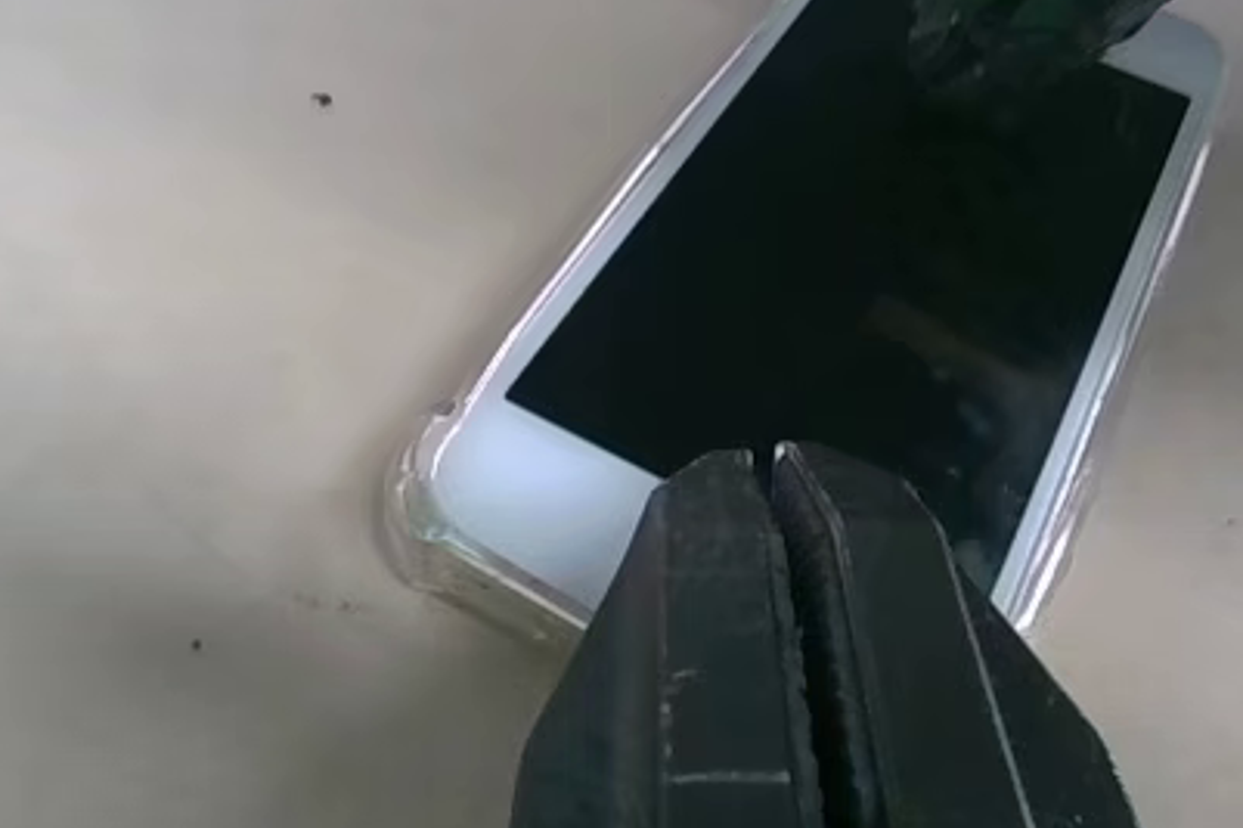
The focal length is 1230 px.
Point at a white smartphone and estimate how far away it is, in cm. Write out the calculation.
Location: (875, 283)
Endpoints: (592, 222), (1100, 420)
Size in pixels = sqrt((1100 - 592)^2 + (420 - 222)^2) = 545 px
Actual size ≈ 5.9 cm
Distance = focal length * actual size / size in pixels = 1230 * 5.9 / 545 = 13.3 cm
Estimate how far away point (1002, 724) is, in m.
0.063
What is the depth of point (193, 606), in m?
0.108
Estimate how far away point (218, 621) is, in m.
0.107
